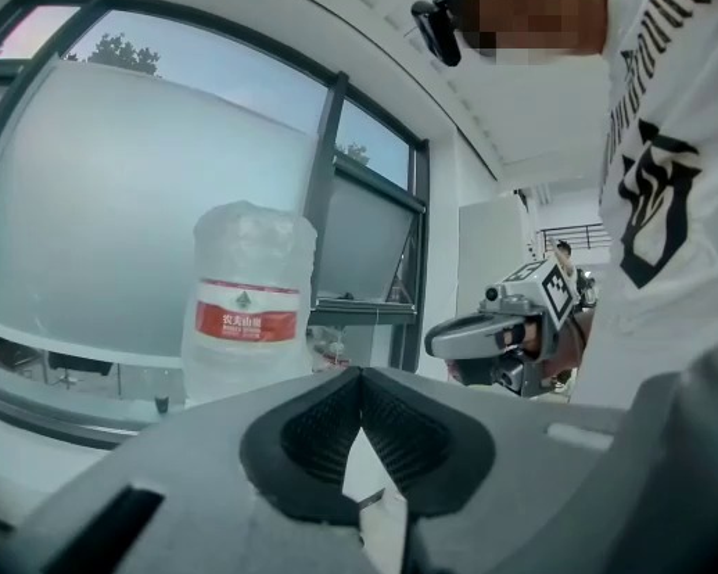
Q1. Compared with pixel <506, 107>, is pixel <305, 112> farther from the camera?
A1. Nope.

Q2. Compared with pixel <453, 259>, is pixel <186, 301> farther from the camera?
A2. Nope.

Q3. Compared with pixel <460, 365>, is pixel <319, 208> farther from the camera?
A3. Yep.

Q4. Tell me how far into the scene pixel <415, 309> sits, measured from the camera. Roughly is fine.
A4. 1486 mm.

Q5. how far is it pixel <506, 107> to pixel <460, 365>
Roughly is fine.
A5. 2267 mm.

